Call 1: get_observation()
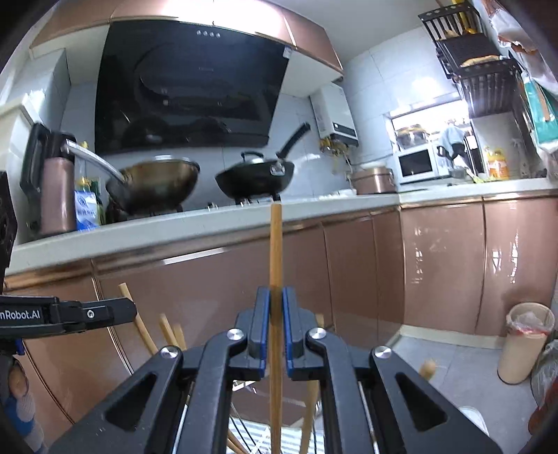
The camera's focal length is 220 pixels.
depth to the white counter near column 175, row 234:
354 mm.
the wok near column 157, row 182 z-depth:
502 mm.
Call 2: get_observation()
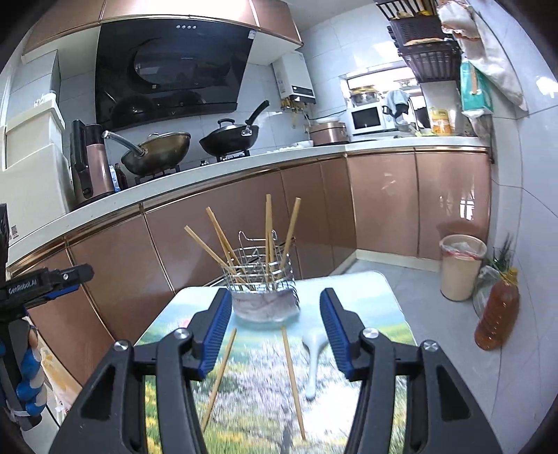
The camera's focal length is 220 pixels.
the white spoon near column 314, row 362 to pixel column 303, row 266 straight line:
736 mm.
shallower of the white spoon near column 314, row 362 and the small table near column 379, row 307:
The white spoon.
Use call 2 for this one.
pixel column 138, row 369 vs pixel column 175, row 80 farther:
Pixel column 175, row 80.
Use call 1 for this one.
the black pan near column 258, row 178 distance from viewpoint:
714 mm.
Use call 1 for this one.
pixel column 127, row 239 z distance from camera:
303 mm.
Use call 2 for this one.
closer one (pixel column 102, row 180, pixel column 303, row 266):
Pixel column 102, row 180.
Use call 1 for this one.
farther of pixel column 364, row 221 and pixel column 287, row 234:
Pixel column 364, row 221.
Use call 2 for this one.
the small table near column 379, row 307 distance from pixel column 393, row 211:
937 mm.
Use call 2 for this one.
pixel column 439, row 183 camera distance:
857 mm.
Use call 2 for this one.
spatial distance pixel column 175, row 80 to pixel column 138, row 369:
1211 mm.
